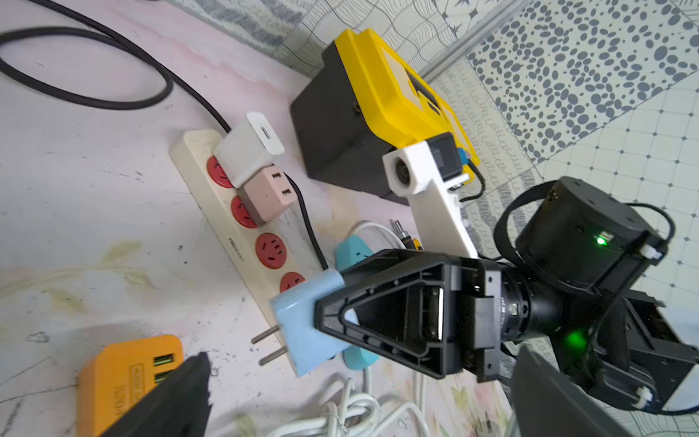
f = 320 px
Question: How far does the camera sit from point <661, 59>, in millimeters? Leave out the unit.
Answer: 547

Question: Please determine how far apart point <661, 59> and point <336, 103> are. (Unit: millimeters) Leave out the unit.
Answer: 622

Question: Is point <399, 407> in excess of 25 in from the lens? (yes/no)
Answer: No

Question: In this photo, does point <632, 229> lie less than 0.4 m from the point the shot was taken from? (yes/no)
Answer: Yes

